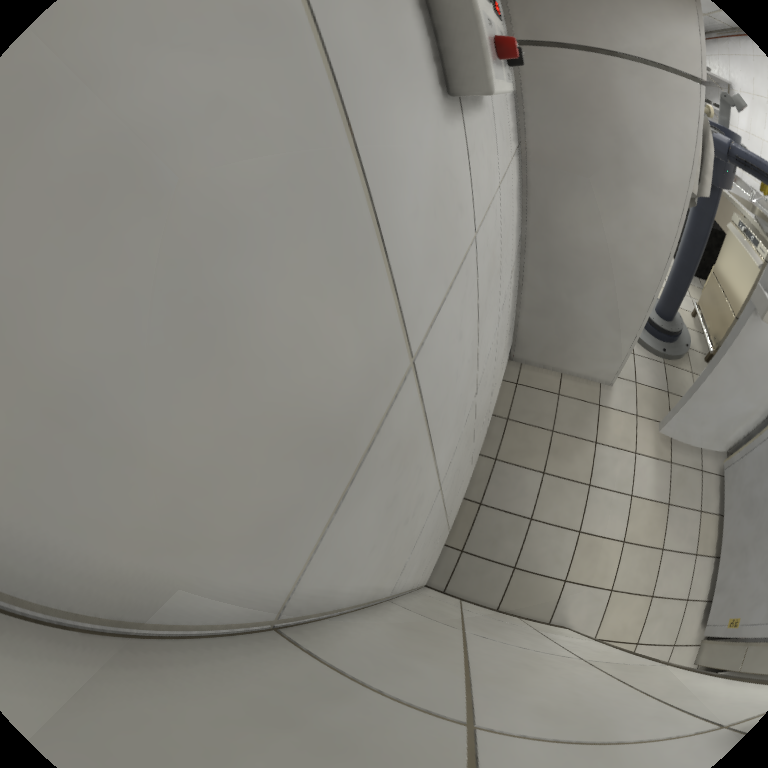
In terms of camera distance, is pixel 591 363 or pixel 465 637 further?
pixel 591 363

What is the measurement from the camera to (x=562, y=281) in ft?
3.39

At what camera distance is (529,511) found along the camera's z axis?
109.9cm

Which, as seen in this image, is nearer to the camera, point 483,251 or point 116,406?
point 116,406

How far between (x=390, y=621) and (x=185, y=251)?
44.3cm

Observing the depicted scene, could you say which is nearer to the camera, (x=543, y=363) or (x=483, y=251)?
(x=483, y=251)

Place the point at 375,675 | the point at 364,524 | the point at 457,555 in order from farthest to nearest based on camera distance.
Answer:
the point at 457,555
the point at 364,524
the point at 375,675

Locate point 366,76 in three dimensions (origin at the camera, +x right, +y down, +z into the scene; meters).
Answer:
(-0.010, -0.179, 0.112)

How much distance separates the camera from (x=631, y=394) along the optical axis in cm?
124.7

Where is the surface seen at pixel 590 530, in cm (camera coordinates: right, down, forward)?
(86.7, 61.5, 96.7)

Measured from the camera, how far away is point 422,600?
618 mm

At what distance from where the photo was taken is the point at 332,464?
0.628 feet

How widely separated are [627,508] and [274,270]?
1.52 meters

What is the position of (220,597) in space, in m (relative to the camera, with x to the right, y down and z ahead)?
(-0.086, 0.112, 0.116)

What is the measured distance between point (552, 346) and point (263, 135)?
1527 millimetres

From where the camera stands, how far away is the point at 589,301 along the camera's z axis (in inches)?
40.62

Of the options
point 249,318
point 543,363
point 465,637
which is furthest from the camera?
point 543,363

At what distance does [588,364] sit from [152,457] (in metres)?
1.65

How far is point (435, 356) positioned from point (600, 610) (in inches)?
51.51

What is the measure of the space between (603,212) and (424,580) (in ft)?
4.68

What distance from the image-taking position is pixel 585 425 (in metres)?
1.24

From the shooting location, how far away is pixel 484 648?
30.7 centimetres

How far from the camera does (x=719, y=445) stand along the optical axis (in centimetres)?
82.0
